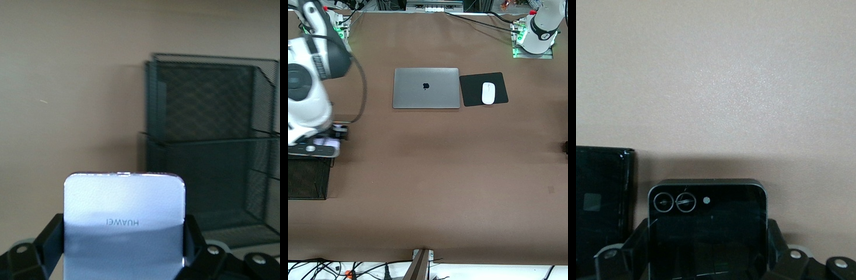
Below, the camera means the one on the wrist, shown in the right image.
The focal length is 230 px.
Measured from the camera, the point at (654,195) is 130 mm away.
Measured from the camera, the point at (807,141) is 144 mm away.
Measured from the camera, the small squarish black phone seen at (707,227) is 130 mm away.
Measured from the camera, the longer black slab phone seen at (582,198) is 137 mm away.
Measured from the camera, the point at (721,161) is 147 mm away.
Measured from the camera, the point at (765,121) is 145 mm away.
